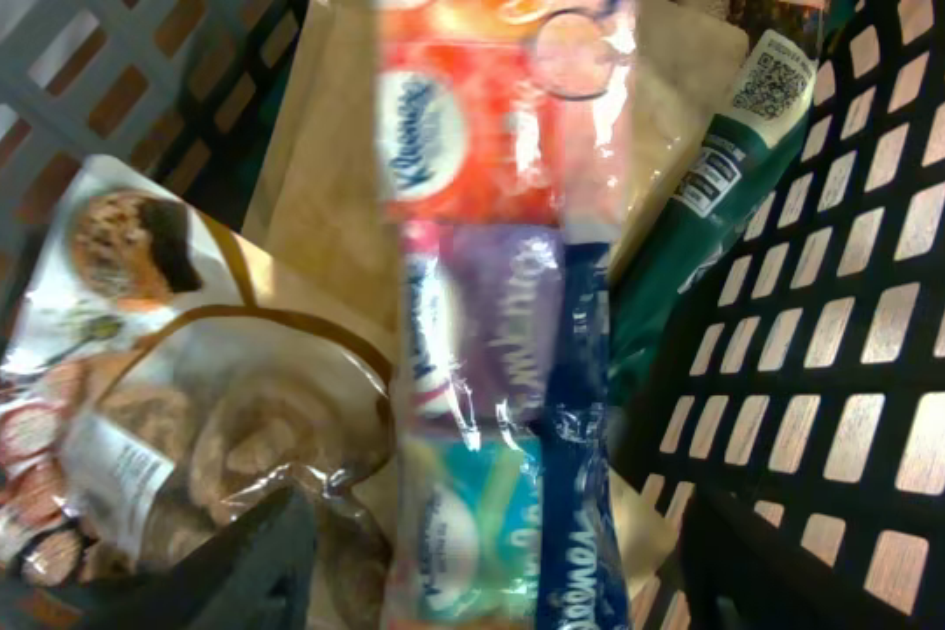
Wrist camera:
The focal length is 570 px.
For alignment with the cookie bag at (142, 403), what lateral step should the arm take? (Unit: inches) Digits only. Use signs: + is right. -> -5
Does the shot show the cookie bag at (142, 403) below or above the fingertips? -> Above.
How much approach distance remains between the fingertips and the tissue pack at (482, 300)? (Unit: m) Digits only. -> 0.06
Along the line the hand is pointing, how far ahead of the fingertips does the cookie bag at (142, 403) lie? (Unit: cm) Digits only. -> 9
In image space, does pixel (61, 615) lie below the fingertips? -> Yes.
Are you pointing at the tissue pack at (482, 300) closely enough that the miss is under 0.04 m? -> Yes.
